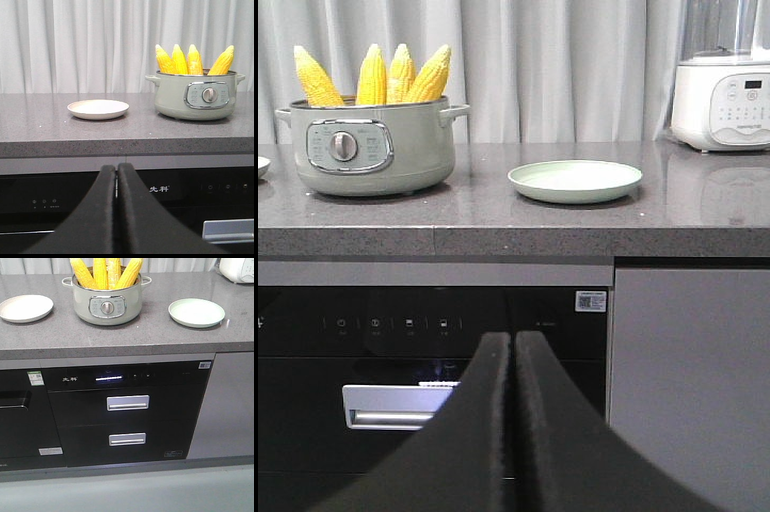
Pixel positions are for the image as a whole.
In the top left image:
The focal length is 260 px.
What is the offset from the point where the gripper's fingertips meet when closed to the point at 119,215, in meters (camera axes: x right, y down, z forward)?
(0.002, 0.010, -0.016)

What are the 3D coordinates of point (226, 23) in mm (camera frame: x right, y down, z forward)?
(440, -461, 1178)

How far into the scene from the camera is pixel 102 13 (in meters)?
1.117

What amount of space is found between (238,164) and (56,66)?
854 mm

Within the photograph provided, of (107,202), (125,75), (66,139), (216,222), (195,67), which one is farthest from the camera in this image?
(125,75)

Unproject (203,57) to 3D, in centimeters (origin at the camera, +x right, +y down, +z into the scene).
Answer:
(34.6, -31.6, 119.9)

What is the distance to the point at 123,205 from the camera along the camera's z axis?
9.1cm

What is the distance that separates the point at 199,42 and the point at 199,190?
74.5cm

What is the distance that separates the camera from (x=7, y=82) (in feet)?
3.817

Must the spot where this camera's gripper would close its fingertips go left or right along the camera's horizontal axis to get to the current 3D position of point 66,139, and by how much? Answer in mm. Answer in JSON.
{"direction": "left", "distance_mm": 136}

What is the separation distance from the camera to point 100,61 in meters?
1.174

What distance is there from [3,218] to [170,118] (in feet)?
1.721

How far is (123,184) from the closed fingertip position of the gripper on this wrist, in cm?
2.5

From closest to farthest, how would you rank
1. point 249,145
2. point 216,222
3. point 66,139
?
point 66,139 → point 249,145 → point 216,222

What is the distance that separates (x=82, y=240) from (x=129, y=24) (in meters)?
1.182

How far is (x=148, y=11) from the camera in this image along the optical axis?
110.6 cm

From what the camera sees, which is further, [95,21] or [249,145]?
[95,21]

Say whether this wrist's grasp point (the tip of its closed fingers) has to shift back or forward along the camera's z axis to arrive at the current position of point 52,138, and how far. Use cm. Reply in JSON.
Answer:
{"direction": "forward", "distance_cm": 50.0}

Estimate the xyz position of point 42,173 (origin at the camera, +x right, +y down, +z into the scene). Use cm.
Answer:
(-20.4, 11.3, 63.5)

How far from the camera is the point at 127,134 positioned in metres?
0.658

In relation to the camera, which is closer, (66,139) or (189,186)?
(66,139)

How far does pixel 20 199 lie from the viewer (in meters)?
0.649

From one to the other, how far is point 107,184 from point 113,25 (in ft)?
3.719

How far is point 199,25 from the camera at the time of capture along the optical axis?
1171mm

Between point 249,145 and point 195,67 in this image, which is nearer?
point 249,145

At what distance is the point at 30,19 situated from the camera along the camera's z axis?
1085 millimetres

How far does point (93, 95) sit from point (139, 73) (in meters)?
0.241
